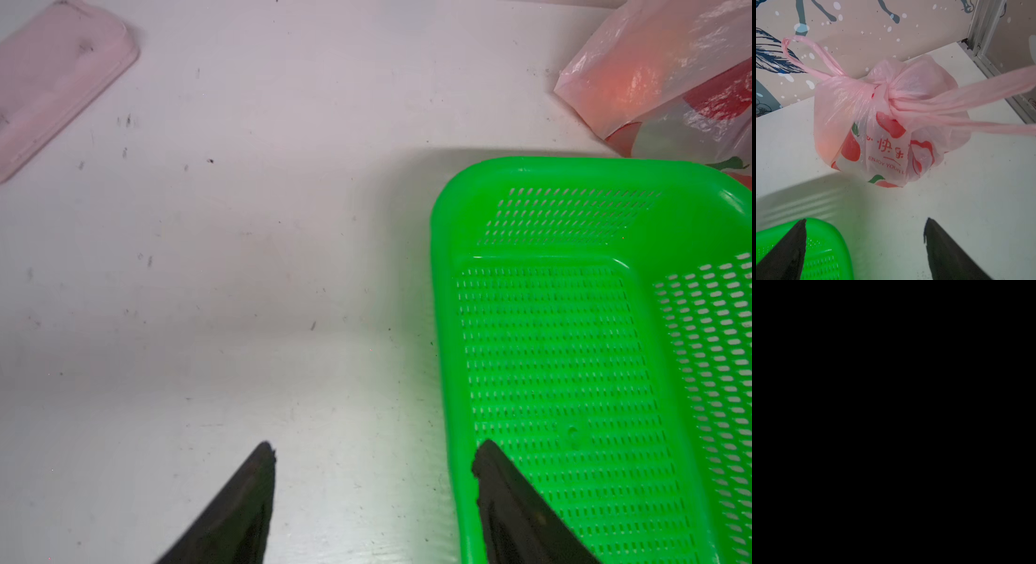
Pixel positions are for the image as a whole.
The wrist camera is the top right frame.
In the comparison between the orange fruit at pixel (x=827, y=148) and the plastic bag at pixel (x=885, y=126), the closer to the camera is the plastic bag.
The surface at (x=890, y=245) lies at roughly 25.4 cm from the camera.
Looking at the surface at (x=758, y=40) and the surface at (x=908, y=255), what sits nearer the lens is the surface at (x=908, y=255).
